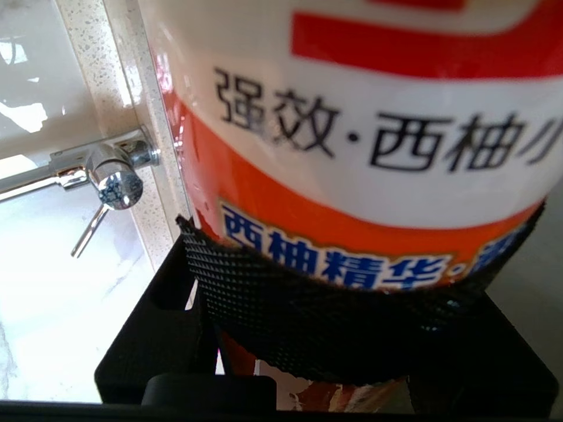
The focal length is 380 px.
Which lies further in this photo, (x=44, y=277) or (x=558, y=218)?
(x=44, y=277)

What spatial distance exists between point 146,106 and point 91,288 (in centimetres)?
33.1

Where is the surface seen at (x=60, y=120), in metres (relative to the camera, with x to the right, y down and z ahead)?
(-0.251, -0.103, 0.429)

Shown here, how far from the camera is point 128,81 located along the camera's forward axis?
438 millimetres

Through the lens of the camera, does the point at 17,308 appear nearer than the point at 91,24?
No

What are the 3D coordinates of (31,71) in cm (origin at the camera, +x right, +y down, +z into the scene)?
(-26.3, -14.7, 39.6)

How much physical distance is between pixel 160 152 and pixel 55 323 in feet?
1.193

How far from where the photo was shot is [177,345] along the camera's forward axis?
79 millimetres

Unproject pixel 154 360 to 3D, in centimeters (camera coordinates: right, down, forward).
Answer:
(-2.5, 3.0, 7.6)

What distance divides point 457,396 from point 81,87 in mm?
468

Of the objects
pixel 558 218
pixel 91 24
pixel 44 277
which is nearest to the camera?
pixel 558 218

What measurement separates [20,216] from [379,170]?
0.548m

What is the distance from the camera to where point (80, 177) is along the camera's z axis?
15.94 inches

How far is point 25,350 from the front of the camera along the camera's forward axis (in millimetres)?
578

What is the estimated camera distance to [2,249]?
0.484 metres

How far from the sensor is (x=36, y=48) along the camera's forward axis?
391 mm

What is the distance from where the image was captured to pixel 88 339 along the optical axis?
634mm

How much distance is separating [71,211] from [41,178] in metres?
0.118

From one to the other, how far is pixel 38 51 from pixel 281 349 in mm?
450

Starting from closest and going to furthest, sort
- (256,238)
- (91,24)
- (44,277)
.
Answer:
(256,238) → (91,24) → (44,277)

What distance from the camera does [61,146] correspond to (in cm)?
44.0

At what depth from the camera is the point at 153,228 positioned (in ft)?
1.899

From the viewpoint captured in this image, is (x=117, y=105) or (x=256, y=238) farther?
(x=117, y=105)
